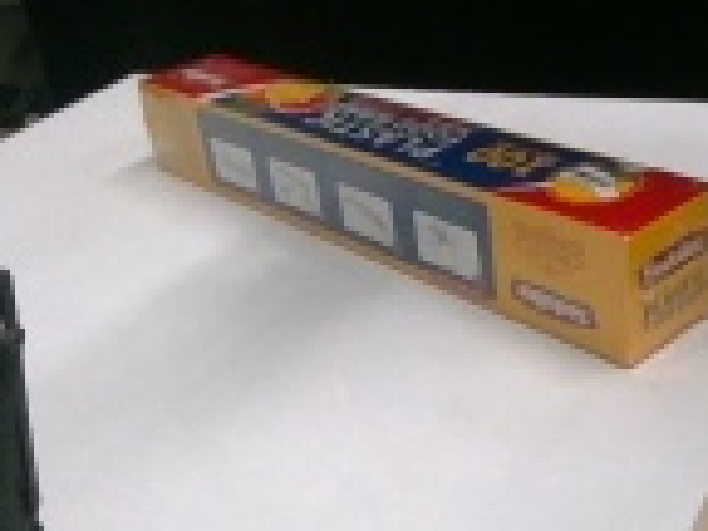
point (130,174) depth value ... 613mm
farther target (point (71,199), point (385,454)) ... Point (71,199)
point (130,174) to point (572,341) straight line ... 319mm
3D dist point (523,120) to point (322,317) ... 231mm
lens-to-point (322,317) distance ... 431mm
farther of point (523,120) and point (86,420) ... Point (523,120)
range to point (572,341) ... 381mm
